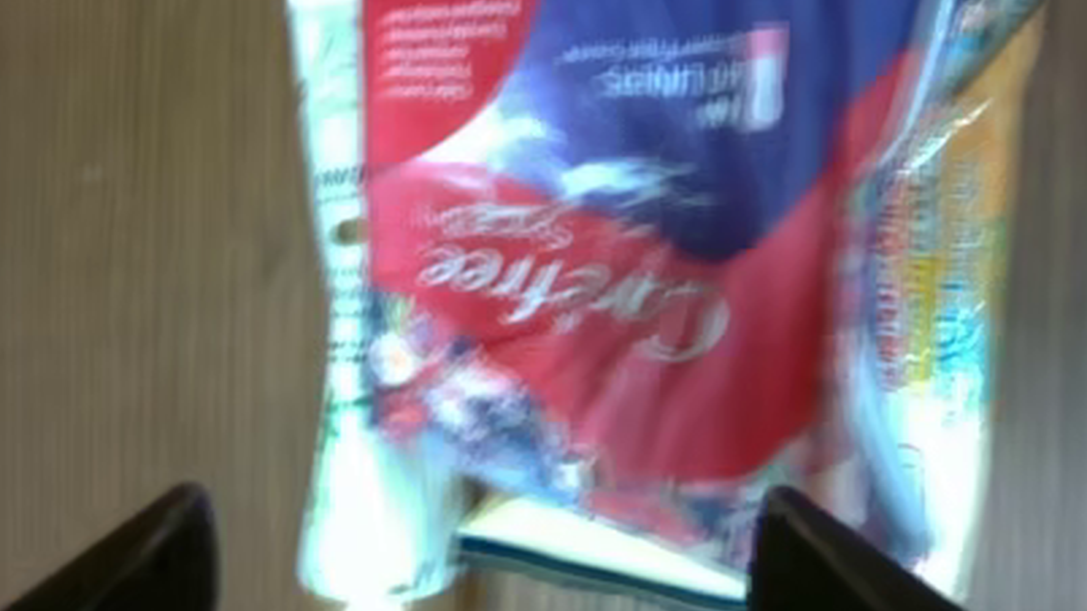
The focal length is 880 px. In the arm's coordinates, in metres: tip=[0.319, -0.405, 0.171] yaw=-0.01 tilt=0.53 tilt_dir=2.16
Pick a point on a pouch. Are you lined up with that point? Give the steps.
Pouch: pixel (663, 271)
Where the gripper would land: (628, 371)
Gap right in the image: about 0.008 m
Gap up in the image: about 0.022 m
Image right, in the arm's axes = (cos(yaw), sin(yaw)) = (cos(-0.01), sin(-0.01)) = (1.000, -0.010)
Image up, in the arm's axes = (-sin(yaw), cos(yaw)) = (0.010, 1.000)
Move = gap right * image right + gap up * image up = 0.008 * (1.000, -0.010) + 0.022 * (0.010, 1.000) = (0.008, 0.022) m
New position = tip + move = (0.319, -0.405) + (0.008, 0.022) = (0.327, -0.383) m
Distance to move = sqrt(0.008^2 + 0.022^2) = 0.023 m
Lined up (within 0.02 m)? 0.023 >= 0.02, so no
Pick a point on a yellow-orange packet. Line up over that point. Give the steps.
Yellow-orange packet: pixel (950, 271)
Where the gripper would land: (628, 371)
Gap right in the image: about 0.071 m
Gap up in the image: about 0.022 m
Image right, in the arm's axes = (cos(yaw), sin(yaw)) = (cos(-0.01), sin(-0.01)) = (1.000, -0.010)
Image up, in the arm's axes = (-sin(yaw), cos(yaw)) = (0.010, 1.000)
Move = gap right * image right + gap up * image up = 0.071 * (1.000, -0.010) + 0.022 * (0.010, 1.000) = (0.071, 0.021) m
New position = tip + move = (0.319, -0.405) + (0.071, 0.021) = (0.390, -0.384) m
Distance to move = sqrt(0.071^2 + 0.021^2) = 0.074 m
Lined up before the move (within 0.02 m)? 0.074 >= 0.02, so no
